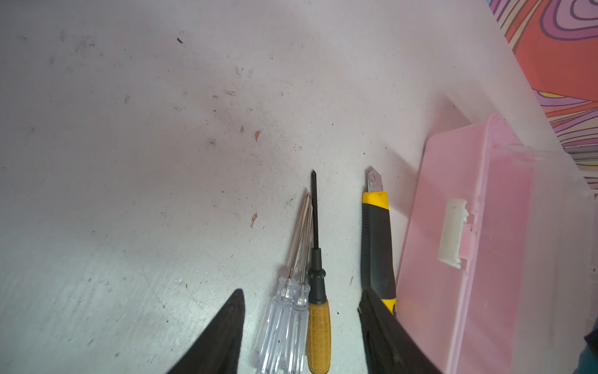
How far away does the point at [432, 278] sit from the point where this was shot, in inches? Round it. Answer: 9
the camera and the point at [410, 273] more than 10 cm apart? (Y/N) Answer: Y
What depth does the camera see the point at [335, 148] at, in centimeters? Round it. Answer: 21
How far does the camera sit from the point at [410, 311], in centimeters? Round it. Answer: 23
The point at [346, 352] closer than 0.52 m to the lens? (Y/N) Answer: Y
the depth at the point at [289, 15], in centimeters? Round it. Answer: 19
